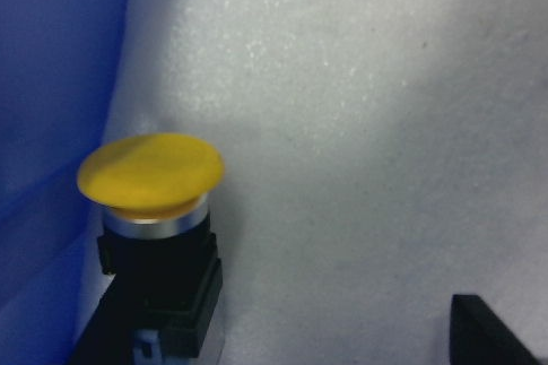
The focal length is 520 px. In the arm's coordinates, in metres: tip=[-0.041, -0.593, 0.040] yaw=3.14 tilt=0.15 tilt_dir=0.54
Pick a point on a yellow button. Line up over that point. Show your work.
Yellow button: pixel (150, 172)
Spot straight below the gripper: (289, 288)
Gap right in the picture ≈ -0.034 m
Gap up in the picture ≈ 0.049 m
Picture right, in the arm's axes = (cos(yaw), sin(yaw)) = (cos(3.14), sin(3.14)) = (-1.000, 0.002)
Picture up, in the arm's axes = (-sin(yaw), cos(yaw)) = (-0.002, -1.000)
Move = gap right × picture right + gap up × picture up = -0.034 × (-1.000, 0.002) + 0.049 × (-0.002, -1.000) = (0.034, -0.049) m
Goal = tip + move = (-0.041, -0.593) + (0.034, -0.049) = (-0.007, -0.642) m
Length of the move = √(0.034² + (-0.049)²) = 0.060 m
Lined up to begin with (within 0.02 m)? 0.060 ≥ 0.02, so no
